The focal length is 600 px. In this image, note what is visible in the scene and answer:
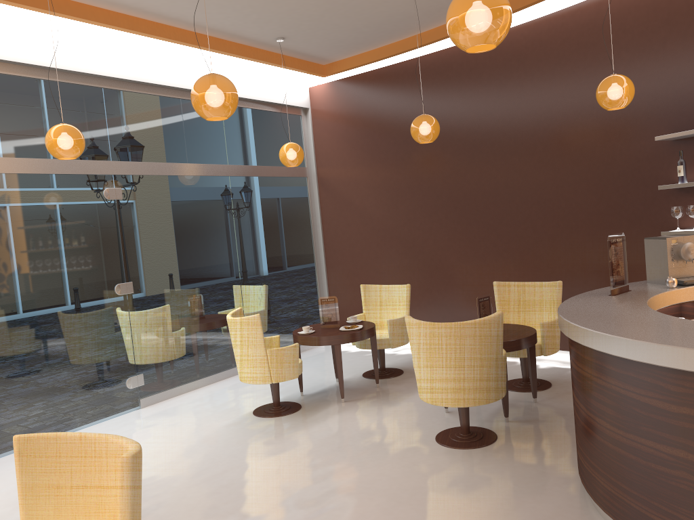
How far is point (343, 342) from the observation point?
19.4ft

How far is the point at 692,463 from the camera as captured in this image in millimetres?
2610

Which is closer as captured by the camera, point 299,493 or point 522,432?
point 299,493

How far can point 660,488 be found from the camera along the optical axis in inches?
109

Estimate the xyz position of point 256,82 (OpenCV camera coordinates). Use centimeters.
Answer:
(-119, -234, 794)

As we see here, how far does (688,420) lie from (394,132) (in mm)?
5994

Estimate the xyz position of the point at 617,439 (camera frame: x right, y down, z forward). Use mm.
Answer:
(1358, 905, 3022)

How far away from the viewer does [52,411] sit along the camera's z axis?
5.66 m

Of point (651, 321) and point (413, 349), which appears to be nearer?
point (651, 321)

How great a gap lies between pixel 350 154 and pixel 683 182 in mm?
4393

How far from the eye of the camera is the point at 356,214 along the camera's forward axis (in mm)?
8553

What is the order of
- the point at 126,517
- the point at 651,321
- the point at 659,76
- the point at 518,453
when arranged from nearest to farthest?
1. the point at 126,517
2. the point at 651,321
3. the point at 518,453
4. the point at 659,76

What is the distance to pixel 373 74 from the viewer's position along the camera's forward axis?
8.14 meters

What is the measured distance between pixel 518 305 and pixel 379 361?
1.71 metres

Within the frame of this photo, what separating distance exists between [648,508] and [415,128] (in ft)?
13.3

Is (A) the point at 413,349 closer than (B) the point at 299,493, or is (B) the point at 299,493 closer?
(B) the point at 299,493

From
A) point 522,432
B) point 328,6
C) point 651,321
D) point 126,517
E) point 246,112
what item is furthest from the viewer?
point 246,112

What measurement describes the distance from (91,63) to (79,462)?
15.6ft

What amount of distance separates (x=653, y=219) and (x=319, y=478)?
404 cm

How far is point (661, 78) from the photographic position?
5.60 meters

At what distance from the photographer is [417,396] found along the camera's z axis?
5922mm

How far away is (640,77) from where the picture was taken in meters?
5.77

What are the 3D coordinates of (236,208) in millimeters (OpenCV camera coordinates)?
(-1407, -654, 7677)
